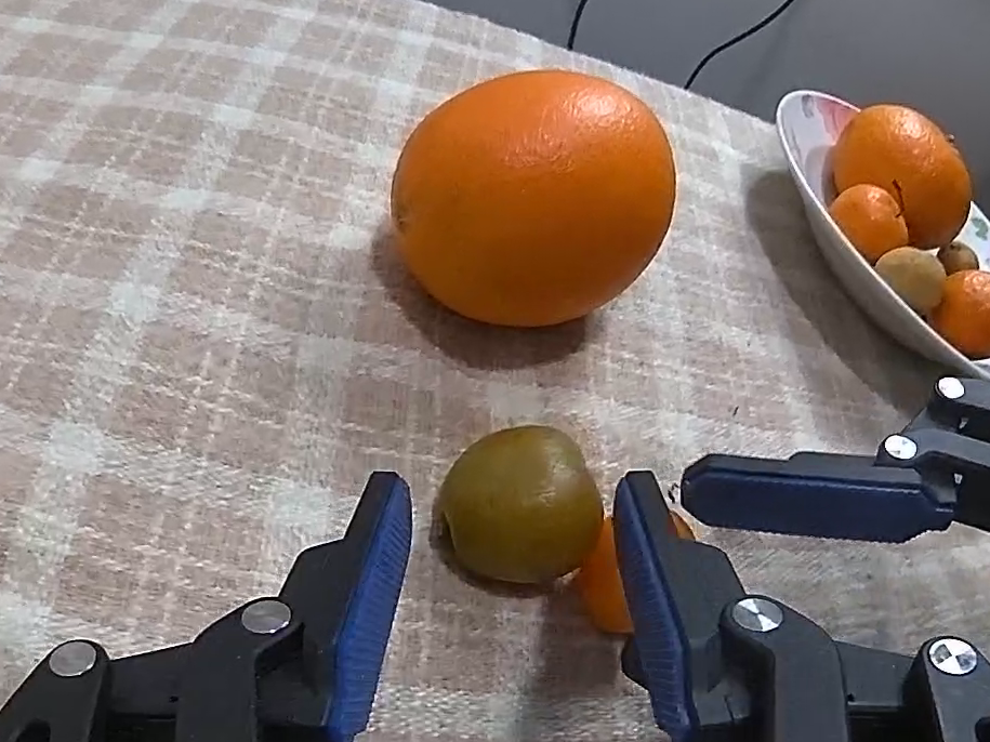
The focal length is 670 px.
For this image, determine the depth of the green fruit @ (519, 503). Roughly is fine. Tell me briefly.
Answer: It's roughly 12 centimetres from the lens.
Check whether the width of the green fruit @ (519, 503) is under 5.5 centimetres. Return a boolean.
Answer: true
